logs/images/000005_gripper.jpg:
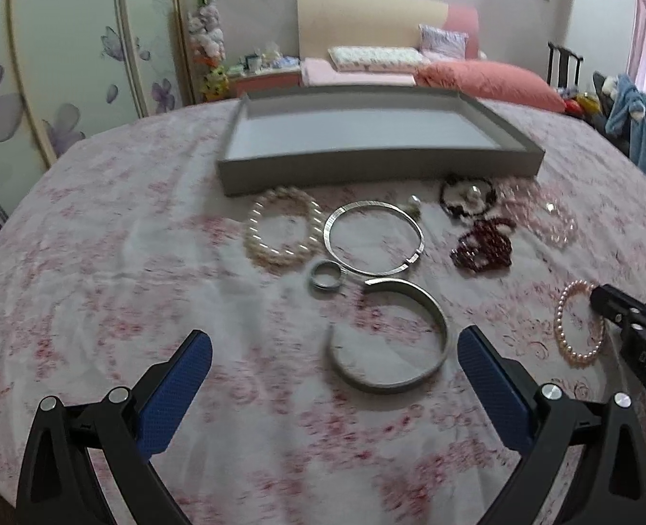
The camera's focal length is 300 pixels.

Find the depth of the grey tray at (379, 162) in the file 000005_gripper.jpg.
Estimated at 23.1 centimeters.

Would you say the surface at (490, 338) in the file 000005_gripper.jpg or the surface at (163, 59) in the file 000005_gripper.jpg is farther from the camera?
The surface at (163, 59) in the file 000005_gripper.jpg is further away.

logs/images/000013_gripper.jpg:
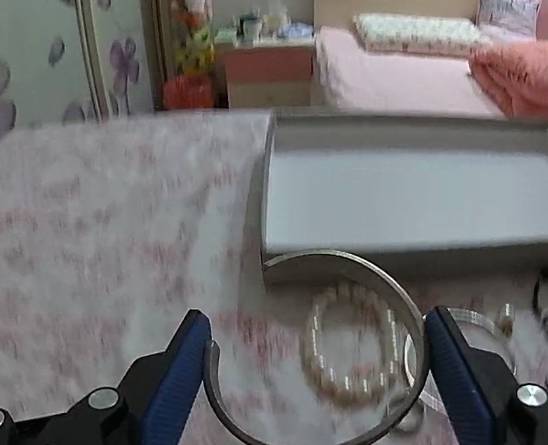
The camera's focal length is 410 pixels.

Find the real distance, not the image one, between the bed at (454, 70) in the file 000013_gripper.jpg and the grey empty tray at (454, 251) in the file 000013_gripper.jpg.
About 163.2 centimeters, straight-line.

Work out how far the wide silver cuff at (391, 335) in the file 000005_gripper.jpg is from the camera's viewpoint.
It's 15.4 centimeters away.

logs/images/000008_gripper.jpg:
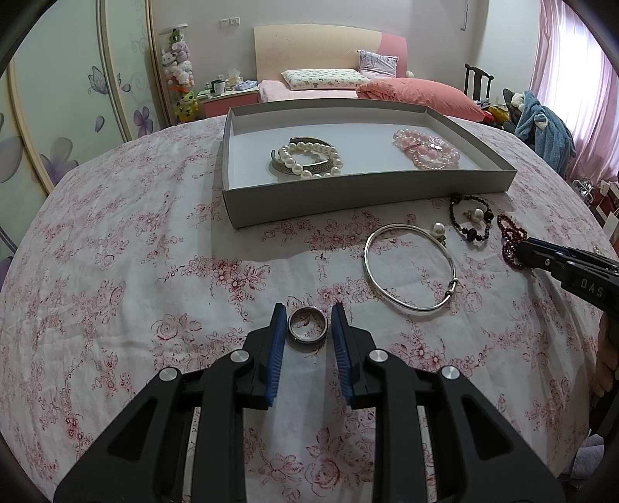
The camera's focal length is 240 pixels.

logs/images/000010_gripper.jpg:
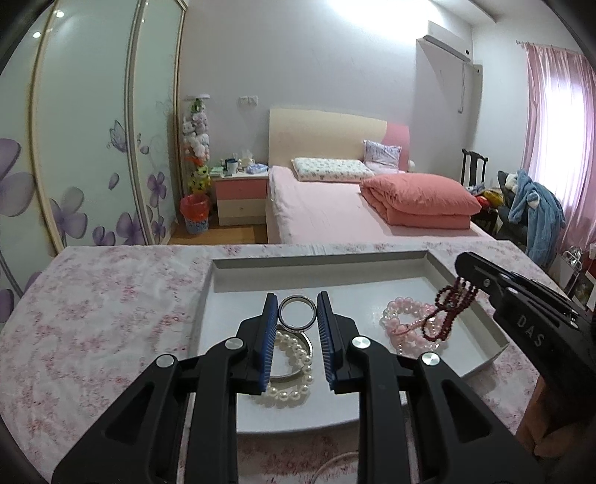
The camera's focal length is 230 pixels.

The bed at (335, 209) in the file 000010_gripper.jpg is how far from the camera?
That's 134.6 centimeters.

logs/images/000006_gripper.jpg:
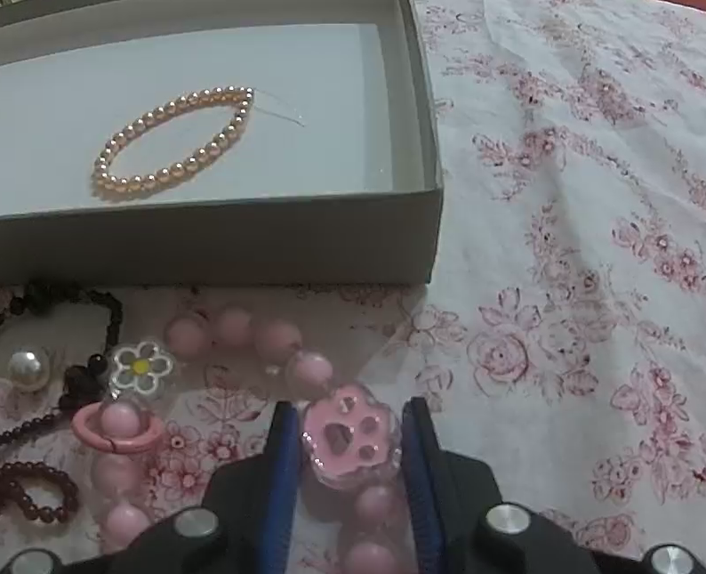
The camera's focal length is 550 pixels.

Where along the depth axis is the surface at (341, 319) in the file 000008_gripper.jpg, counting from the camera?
Depth: 10.5 centimeters.

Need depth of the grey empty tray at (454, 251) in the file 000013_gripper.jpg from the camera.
Approximately 24.2 centimeters.

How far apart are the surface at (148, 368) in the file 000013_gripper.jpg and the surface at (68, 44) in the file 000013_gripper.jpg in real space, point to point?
About 153.8 centimeters, straight-line.

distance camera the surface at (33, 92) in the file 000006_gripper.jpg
About 24.6 centimeters.

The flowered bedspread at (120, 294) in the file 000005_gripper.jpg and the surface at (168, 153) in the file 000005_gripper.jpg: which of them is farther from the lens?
My answer is the surface at (168, 153) in the file 000005_gripper.jpg.

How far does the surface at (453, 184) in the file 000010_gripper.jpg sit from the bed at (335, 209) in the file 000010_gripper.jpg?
About 81.6 centimeters apart.

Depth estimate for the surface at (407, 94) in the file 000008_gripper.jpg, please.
The camera is 97.9 centimeters from the surface at (407, 94) in the file 000008_gripper.jpg.

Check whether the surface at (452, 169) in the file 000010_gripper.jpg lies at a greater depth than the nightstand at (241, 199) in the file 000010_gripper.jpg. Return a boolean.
True

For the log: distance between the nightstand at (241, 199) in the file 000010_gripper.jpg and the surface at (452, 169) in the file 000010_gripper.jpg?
My estimate is 266.3 centimeters.

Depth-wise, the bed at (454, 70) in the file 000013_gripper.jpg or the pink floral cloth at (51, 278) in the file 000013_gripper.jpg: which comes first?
Looks like the pink floral cloth.

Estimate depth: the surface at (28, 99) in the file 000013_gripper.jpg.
107.2 centimeters, roughly.

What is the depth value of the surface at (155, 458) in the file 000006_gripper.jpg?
Close to 12.5 centimeters.

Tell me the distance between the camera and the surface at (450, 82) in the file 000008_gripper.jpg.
Roughly 197.3 centimeters from the viewpoint.

